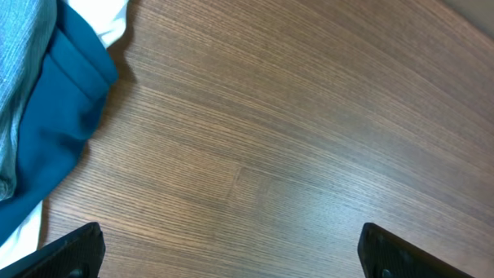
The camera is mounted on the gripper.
### Please report the distance between the lens and the fabric located at (19,244). I need it in m. Answer in a sentence.
It's roughly 0.217 metres from the lens.

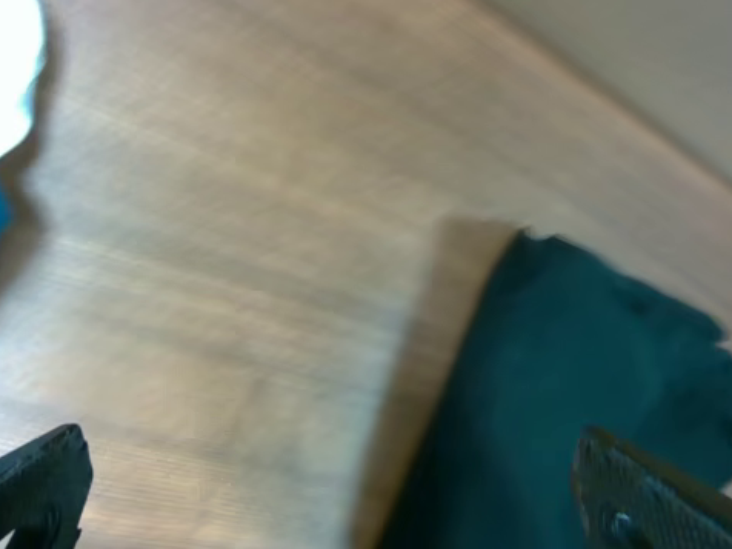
### Please report the distance between the lens and the cloth located at (591,354). I need it in m. Answer in a sentence.
It's roughly 0.332 metres from the lens.

